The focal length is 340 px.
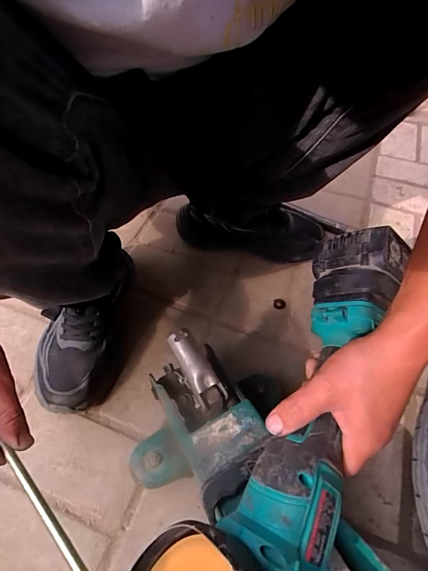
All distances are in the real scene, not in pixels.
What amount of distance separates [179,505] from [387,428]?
0.260 m

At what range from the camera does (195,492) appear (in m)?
0.387

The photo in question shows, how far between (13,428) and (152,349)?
0.803 ft

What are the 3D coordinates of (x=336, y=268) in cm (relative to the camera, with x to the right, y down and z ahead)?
(11.9, -1.7, 32.7)

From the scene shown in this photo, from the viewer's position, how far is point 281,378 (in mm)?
475

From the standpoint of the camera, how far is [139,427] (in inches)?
17.00

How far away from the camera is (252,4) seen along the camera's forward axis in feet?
0.709

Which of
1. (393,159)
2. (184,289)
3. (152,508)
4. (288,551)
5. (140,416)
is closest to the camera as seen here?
(288,551)

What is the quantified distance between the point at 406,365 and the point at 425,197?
0.580 metres

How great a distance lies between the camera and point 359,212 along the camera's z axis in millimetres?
658

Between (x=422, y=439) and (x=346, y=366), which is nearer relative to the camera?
(x=346, y=366)

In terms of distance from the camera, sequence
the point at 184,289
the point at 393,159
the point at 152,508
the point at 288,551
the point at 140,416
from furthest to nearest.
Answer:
the point at 393,159
the point at 184,289
the point at 140,416
the point at 152,508
the point at 288,551

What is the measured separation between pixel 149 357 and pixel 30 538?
23.5 centimetres

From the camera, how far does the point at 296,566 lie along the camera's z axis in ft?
0.648

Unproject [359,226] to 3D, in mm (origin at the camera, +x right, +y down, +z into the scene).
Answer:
(279, -113, 645)

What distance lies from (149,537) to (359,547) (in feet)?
0.723

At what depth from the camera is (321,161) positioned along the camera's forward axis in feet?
1.202

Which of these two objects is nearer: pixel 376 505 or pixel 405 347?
pixel 405 347

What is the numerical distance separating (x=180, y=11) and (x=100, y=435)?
1.421 feet

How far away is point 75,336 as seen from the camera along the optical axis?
43.4cm

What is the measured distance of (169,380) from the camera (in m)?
0.383

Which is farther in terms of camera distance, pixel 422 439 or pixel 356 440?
pixel 422 439

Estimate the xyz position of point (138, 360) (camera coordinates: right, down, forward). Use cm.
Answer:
(-11.0, 10.8, 48.5)
